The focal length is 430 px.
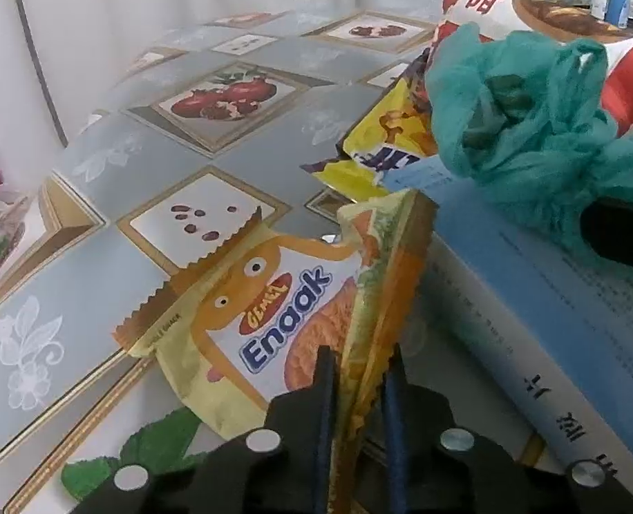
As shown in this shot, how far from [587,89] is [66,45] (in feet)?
4.128

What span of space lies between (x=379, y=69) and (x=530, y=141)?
276mm

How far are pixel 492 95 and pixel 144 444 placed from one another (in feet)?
0.505

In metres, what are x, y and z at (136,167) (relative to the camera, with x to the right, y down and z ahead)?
(-0.116, -0.057, 0.253)

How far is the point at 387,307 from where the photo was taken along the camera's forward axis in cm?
10.4

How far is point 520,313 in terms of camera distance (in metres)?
0.104

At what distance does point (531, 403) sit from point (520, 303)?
34mm

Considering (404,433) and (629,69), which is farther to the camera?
(629,69)

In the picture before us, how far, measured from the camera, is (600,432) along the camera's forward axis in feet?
0.285

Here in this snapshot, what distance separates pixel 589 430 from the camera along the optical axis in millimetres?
90

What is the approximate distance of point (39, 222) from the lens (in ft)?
0.731

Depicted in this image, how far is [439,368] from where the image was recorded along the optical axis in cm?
14.2

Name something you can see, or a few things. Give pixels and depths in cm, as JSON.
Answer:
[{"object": "yellow packet", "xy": [386, 132], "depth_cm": 20.1}, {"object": "tabletop", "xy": [227, 124], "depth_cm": 28.1}, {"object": "yellow biscuit wrapper", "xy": [276, 317], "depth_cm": 13.7}]

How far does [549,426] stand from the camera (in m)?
0.108

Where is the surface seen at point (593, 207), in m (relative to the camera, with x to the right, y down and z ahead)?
(0.070, -0.013, 0.091)

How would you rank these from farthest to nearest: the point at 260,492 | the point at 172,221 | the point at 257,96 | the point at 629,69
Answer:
1. the point at 257,96
2. the point at 172,221
3. the point at 629,69
4. the point at 260,492

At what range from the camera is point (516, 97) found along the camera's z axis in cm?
9.9

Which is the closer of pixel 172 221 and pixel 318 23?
pixel 172 221
